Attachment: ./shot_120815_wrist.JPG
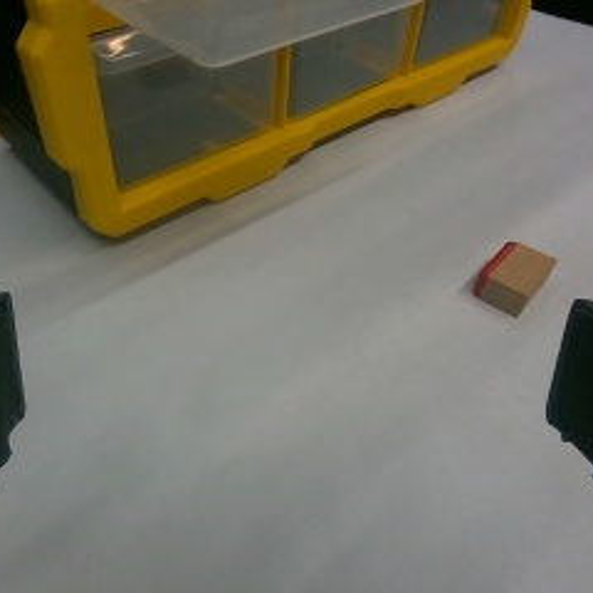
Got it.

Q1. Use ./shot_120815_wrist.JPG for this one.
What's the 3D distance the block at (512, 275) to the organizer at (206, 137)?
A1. 173 millimetres

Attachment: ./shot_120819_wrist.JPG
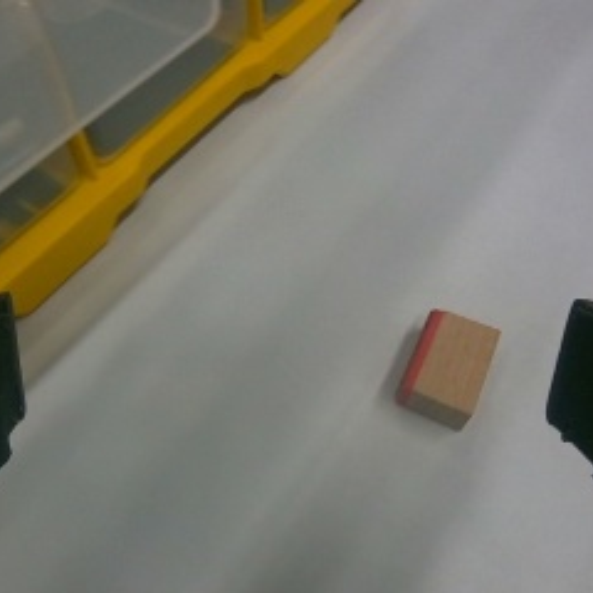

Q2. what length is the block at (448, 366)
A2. 38 millimetres

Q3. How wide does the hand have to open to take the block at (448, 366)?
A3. 24 millimetres

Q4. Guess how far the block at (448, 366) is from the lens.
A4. 180 millimetres

